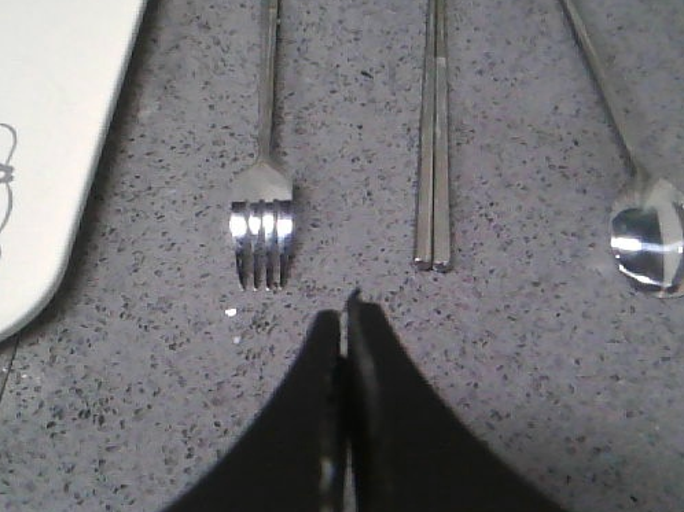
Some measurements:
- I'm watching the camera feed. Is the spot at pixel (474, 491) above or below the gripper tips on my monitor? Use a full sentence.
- In the picture, the spot at pixel (474, 491) is below the gripper tips.
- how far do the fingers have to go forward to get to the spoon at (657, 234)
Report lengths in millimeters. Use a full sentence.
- Measured along the approach axis, the fingertips are short of the spoon at (657, 234) by 144 millimeters.
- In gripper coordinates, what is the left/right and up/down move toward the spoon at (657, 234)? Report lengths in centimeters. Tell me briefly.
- Shift 12.1 centimeters to the right and 4.5 centimeters down.
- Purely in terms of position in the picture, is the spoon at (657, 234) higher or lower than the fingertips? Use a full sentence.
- In the picture, the spoon at (657, 234) appears higher than the fingertips.
